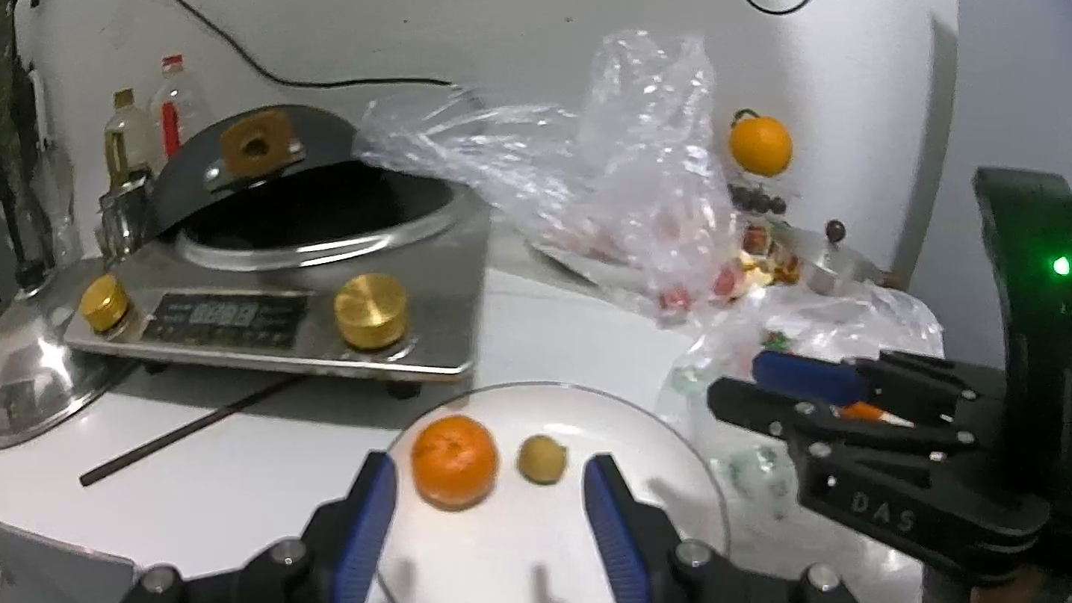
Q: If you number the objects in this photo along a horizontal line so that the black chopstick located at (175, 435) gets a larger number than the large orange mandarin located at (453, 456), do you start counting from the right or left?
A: right
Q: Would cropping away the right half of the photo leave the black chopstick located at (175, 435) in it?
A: yes
